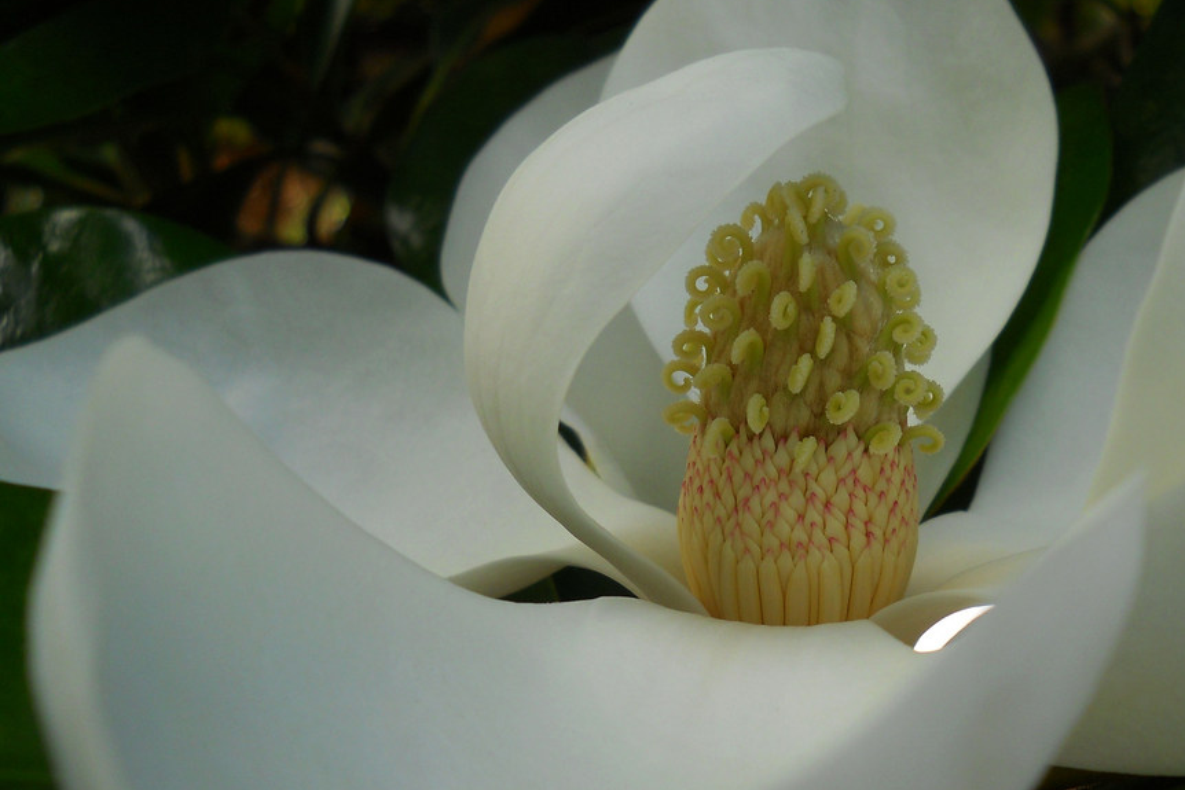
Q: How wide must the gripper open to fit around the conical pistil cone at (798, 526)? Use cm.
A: 2.1 cm
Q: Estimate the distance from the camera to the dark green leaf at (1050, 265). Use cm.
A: 22.2 cm
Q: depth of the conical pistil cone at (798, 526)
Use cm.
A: 18.2 cm
